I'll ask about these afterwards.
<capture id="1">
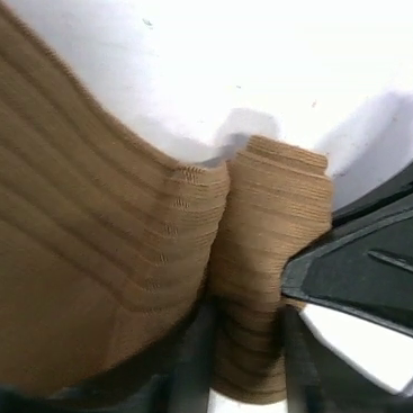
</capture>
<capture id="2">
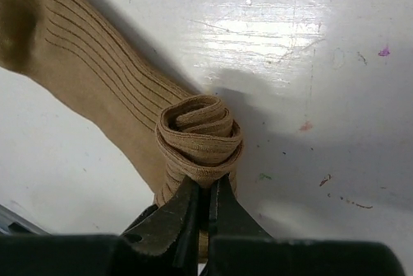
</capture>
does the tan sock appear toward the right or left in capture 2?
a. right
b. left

b

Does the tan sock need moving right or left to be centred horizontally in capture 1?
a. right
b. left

b

